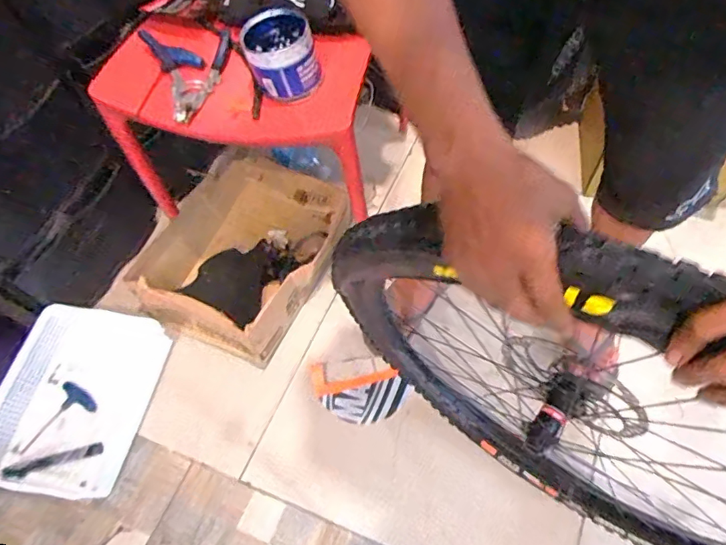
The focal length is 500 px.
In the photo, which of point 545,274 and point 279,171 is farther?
point 279,171

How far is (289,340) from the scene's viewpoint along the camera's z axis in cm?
106.6

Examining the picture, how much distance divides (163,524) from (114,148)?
720 millimetres

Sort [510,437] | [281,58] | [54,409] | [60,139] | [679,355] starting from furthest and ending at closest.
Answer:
1. [54,409]
2. [60,139]
3. [510,437]
4. [281,58]
5. [679,355]

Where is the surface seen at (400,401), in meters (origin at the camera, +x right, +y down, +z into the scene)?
(0.076, 0.252, 0.977)

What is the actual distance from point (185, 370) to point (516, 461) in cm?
67.3

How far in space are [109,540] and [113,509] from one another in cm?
4.9

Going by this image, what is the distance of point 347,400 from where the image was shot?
0.988m

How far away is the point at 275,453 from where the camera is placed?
0.959 meters

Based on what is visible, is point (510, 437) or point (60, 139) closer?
point (510, 437)

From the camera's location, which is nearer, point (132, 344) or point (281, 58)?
point (281, 58)

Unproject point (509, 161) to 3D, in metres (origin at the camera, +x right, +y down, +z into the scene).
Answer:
(0.103, -0.077, 0.342)

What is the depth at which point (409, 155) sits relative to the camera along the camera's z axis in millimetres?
1259

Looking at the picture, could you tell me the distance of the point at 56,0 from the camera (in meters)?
0.850

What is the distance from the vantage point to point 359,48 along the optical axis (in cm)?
78.2

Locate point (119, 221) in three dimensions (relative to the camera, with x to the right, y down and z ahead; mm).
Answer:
(-512, -108, 1118)

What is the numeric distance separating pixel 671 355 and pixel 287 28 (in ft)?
2.270

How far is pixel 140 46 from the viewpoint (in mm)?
838

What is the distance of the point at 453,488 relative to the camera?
888mm

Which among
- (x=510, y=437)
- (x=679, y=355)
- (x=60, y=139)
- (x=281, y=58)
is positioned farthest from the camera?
(x=60, y=139)

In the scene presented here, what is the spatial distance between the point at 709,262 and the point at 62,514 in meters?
1.486

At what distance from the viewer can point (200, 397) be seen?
103.2 cm

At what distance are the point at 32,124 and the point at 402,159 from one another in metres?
0.748
